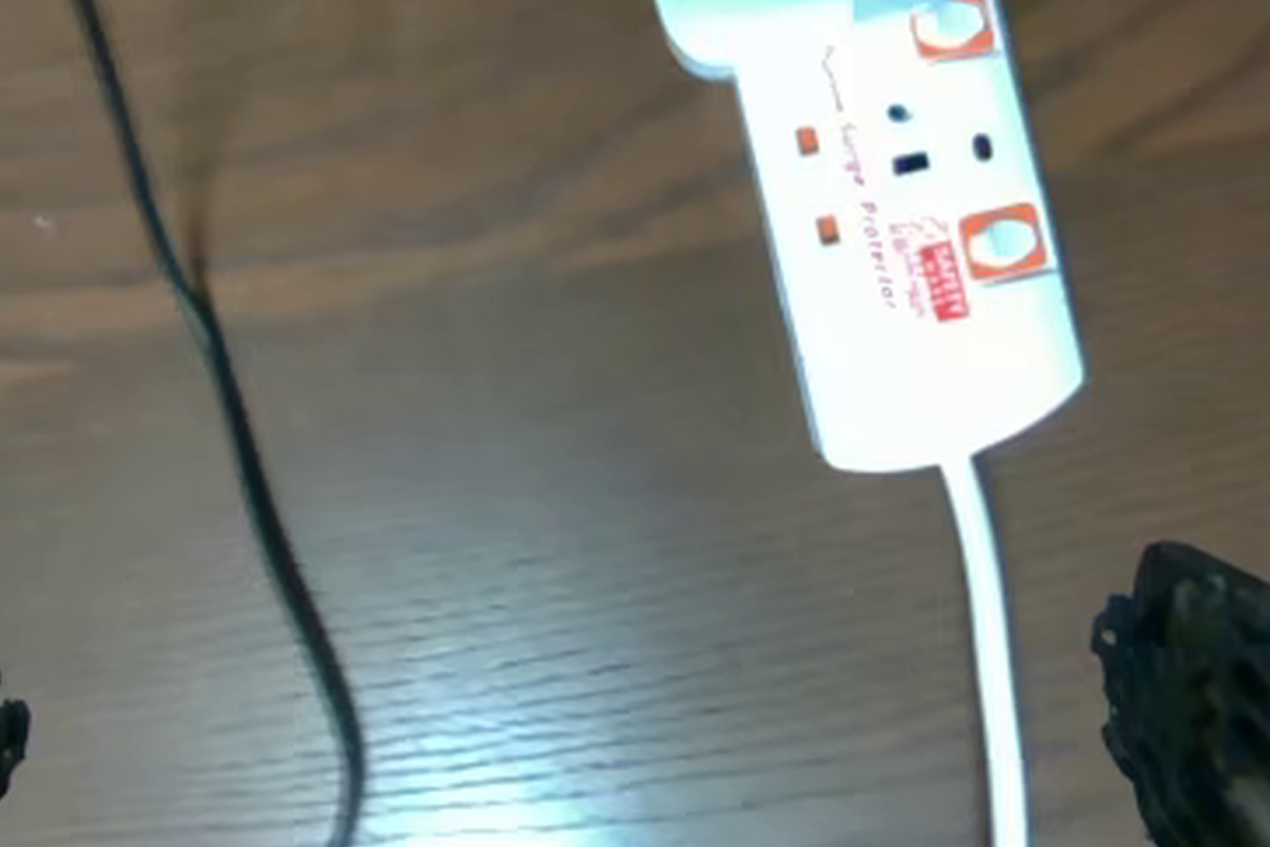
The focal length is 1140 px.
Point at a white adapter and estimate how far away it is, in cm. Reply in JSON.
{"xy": [823, 1], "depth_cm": 24.4}
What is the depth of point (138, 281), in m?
0.324
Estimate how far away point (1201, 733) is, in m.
0.083
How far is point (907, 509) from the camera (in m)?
0.292
